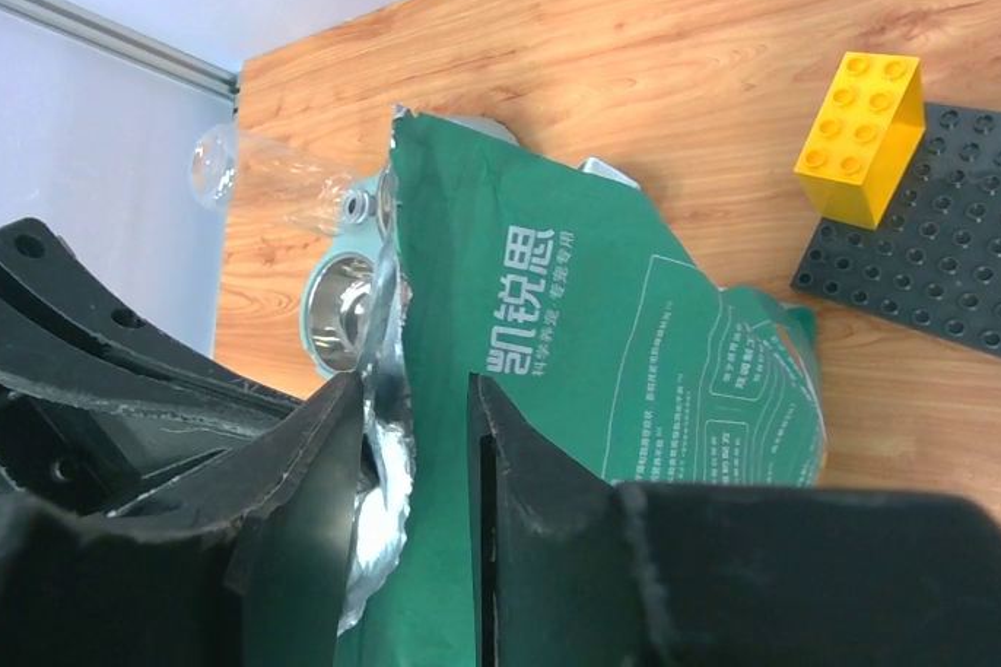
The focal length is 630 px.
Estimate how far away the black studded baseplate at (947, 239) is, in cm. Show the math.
Physical size ~ 12.7 cm
Opposite edges: (918, 328), (990, 111)
Size in pixels = sqrt((990 - 918)**2 + (328 - 111)**2) = 229 px
Depth = focal length * physical size / size in pixels = 630 * 12.7 / 229 = 34.9 cm
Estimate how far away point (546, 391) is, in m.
0.169
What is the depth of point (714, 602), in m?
0.031
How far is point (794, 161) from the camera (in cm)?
42.0
